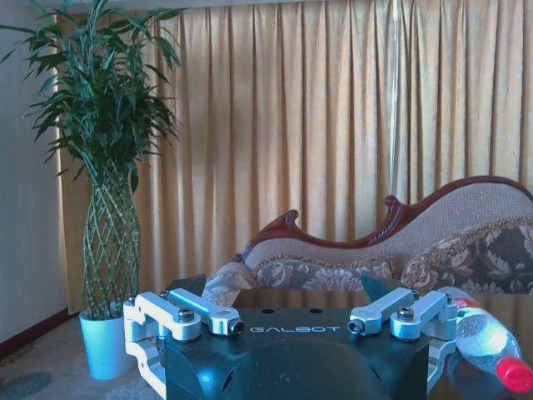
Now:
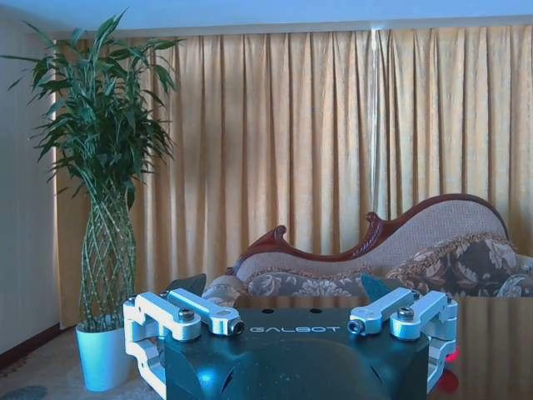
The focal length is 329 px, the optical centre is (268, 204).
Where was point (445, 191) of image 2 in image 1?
[471, 173]
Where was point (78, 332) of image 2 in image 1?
[82, 320]
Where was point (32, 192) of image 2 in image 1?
[35, 175]
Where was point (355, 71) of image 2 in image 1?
[374, 43]
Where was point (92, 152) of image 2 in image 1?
[91, 131]
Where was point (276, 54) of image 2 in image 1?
[289, 26]
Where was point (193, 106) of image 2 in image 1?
[200, 83]
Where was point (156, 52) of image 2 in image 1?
[159, 22]
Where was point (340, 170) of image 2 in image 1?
[356, 151]
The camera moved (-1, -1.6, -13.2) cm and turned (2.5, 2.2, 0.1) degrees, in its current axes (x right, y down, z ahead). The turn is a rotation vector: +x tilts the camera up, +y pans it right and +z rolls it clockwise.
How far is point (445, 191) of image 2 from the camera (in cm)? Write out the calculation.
In image 1: (471, 173)
Lens distortion: small
With the camera's turn undone = (471, 173) rotated by (-2.5, -2.2, -0.1) degrees = (453, 188)
Shift in x = 453 - 445 = 8 px, too small to triangulate
Estimated depth ≈ 248.9 cm
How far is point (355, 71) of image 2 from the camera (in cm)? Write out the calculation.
In image 1: (374, 43)
Lens distortion: small
With the camera's turn undone = (374, 43) rotated by (-2.5, -2.2, -0.1) degrees = (358, 62)
Shift in y = 62 - 71 = -9 px, too small to triangulate
Estimated depth ≈ 251.1 cm
